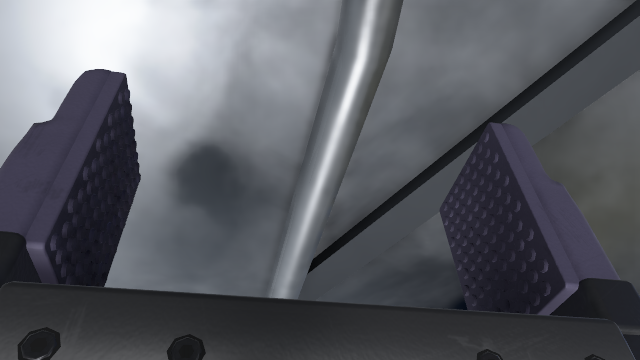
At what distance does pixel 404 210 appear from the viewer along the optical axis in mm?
251

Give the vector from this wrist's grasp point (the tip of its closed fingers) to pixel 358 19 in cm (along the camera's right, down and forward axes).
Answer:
(1.7, -4.7, 2.7)

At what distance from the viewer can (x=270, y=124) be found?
214 mm

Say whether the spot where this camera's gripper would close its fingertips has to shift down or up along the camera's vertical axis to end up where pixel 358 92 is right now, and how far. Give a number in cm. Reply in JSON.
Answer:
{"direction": "up", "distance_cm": 2.6}

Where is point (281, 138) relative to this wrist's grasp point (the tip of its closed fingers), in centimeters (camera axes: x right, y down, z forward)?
(-1.5, -1.2, 9.0)

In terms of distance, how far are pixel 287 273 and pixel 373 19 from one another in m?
0.16

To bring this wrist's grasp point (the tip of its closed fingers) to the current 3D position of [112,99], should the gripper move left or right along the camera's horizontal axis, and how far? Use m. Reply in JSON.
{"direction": "left", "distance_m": 0.043}

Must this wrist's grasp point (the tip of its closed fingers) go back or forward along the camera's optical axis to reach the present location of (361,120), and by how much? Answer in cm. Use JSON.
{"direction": "forward", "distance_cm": 6.0}

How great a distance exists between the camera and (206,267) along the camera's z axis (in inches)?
11.69

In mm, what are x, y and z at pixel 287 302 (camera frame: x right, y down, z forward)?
(-5, 18, 67)

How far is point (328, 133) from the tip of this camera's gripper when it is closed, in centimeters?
6.5

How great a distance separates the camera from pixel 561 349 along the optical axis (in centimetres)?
7.0

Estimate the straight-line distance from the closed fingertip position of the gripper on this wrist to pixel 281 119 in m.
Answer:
0.09

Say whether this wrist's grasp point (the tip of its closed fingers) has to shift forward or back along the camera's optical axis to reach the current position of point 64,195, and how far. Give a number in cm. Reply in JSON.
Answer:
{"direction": "back", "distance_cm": 4.9}

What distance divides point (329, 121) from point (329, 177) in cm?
3.1

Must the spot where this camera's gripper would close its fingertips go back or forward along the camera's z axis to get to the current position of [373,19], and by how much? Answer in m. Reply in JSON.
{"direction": "forward", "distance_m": 0.026}

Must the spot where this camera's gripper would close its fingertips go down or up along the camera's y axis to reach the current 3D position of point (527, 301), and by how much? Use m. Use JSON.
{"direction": "down", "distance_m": 0.035}

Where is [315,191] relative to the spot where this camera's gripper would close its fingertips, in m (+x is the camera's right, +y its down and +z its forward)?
(0.002, 0.014, 0.087)

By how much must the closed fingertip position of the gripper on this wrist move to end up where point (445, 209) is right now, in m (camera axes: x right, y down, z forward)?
(0.044, 0.018, 0.015)
